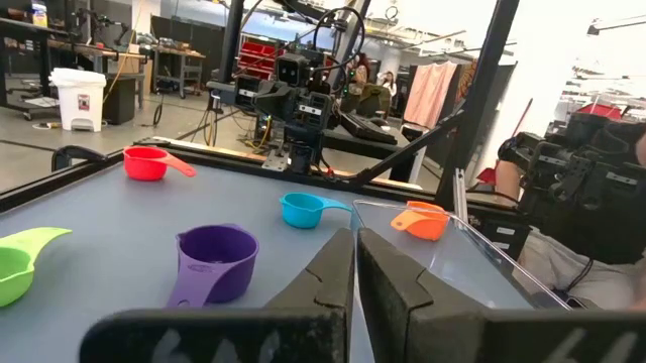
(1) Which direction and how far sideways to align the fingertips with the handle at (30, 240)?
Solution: Approximately 0.310 m left.
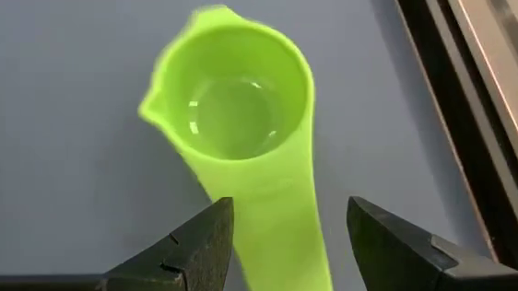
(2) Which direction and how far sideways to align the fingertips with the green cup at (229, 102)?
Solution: Approximately 0.030 m left.
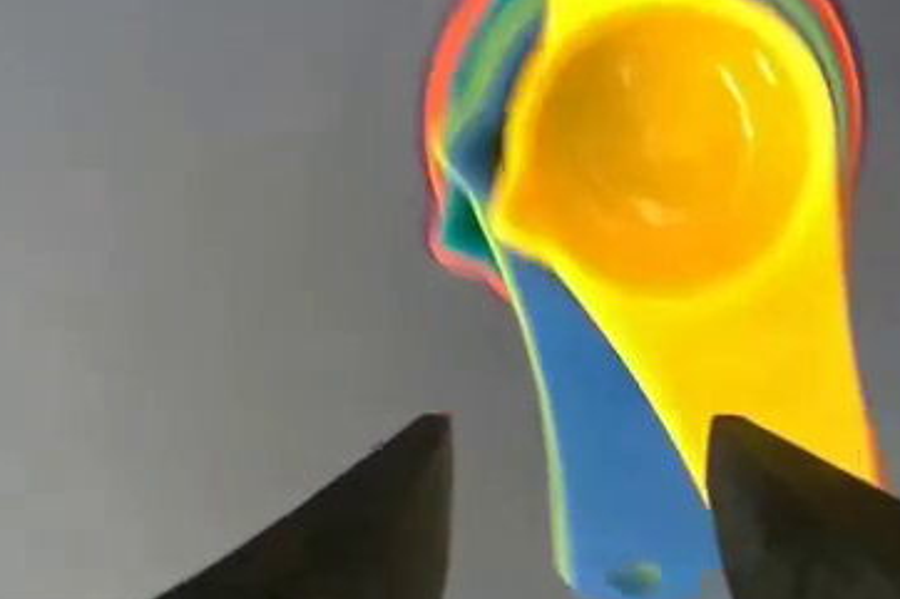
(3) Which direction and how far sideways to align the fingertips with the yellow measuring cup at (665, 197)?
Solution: Approximately 0.016 m right.
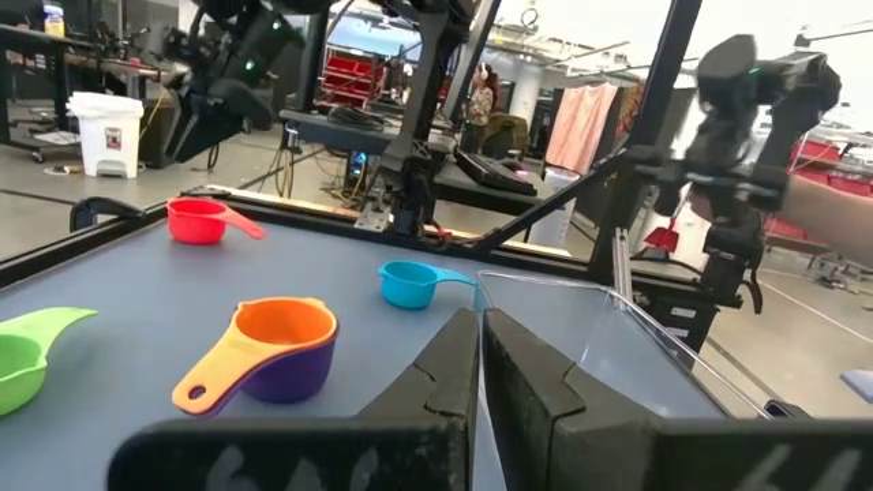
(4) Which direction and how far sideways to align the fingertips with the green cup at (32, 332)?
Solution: Approximately 0.307 m left.
